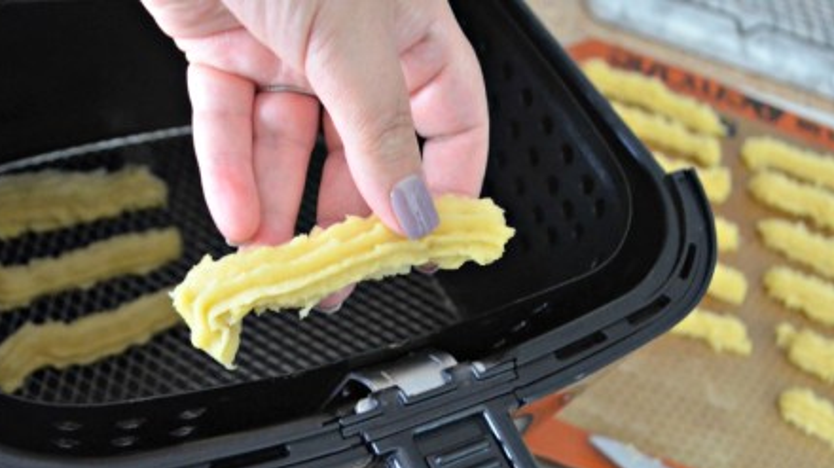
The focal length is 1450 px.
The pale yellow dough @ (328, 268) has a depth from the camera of forty-one centimetres.
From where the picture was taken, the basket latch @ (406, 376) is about forty centimetres away.
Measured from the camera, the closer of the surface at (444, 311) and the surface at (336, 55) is the surface at (336, 55).
